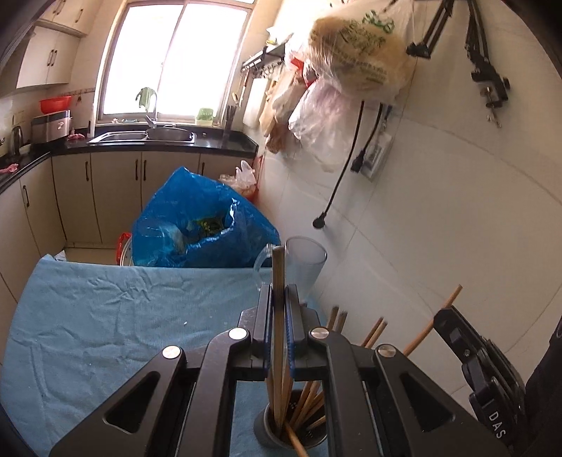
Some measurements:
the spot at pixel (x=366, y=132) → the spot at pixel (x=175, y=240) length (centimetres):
63.0
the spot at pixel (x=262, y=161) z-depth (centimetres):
114.2
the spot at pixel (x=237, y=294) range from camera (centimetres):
43.7
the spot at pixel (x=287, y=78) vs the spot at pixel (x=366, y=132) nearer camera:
spot at pixel (x=366, y=132)
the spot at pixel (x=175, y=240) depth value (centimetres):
62.8
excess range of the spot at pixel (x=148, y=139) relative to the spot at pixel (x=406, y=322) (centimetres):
71.5
